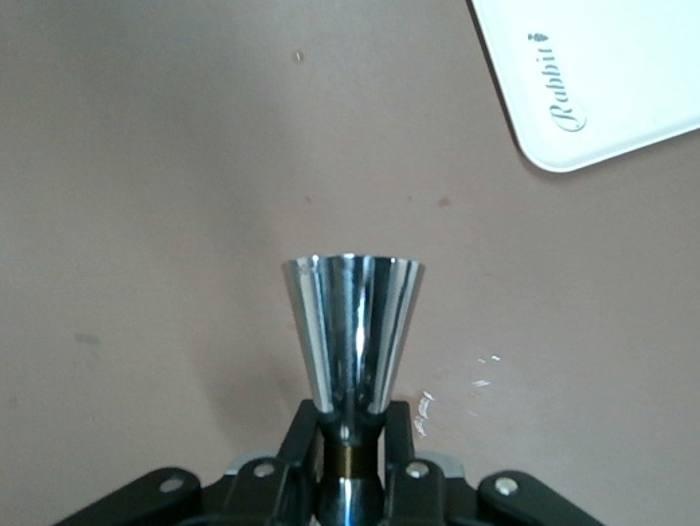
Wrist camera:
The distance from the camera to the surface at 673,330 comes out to 41.4cm.
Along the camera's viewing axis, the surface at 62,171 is 43.3cm out.
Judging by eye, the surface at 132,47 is 42.6cm from the camera.
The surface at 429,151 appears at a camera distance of 41.8cm.
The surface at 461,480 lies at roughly 12.3cm from the camera.
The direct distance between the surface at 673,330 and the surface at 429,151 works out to 25.2cm.
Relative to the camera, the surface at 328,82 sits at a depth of 42.0cm.
